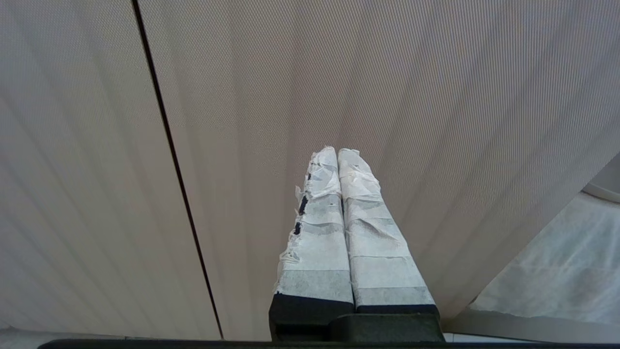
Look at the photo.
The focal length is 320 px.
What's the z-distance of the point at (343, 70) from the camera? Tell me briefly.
The point at (343, 70) sits about 23.4 cm away.
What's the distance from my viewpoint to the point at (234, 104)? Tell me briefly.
25.5 cm, roughly.
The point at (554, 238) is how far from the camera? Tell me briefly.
41.9 cm or so.
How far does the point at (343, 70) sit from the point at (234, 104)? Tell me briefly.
About 9.0 cm apart.
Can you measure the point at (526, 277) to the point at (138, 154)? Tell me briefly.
They're about 52.4 cm apart.
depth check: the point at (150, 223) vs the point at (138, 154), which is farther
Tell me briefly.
The point at (150, 223) lies farther out.
